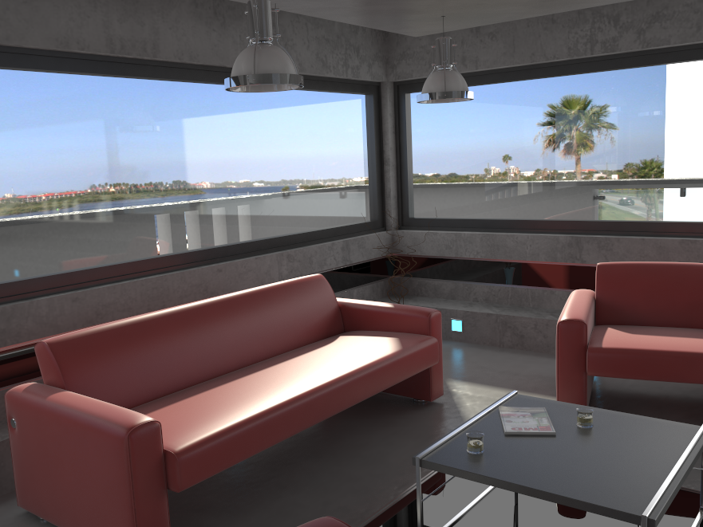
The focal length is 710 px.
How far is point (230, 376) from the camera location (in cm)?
410

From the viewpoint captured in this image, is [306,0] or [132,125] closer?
[306,0]

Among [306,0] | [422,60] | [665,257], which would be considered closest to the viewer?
[306,0]

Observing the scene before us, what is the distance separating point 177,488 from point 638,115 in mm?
4769

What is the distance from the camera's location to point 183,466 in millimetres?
3019

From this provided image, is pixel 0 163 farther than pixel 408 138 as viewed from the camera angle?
No

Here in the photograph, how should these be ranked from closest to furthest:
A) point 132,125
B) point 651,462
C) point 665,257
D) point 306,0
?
point 651,462, point 306,0, point 132,125, point 665,257

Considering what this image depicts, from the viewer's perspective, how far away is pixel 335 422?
466 cm

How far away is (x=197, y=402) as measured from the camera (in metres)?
3.63

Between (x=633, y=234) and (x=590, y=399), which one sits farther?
(x=633, y=234)

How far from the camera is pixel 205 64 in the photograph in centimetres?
527

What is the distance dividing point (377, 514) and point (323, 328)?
1.79m

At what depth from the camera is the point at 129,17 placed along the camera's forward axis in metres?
4.65

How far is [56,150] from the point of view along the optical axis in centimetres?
444

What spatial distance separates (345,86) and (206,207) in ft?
6.74

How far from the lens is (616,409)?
4.70 m

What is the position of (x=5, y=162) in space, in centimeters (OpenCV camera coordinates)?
(-206, -61, 418)

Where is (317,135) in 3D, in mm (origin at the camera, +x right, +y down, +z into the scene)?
(-308, -1177, 6489)

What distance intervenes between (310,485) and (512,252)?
3483 mm

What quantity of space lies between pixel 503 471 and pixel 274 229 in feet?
11.9

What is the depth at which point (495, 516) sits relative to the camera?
339 cm

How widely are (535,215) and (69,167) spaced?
4053 millimetres

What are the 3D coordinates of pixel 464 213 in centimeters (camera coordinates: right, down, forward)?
(111, -49, 698)
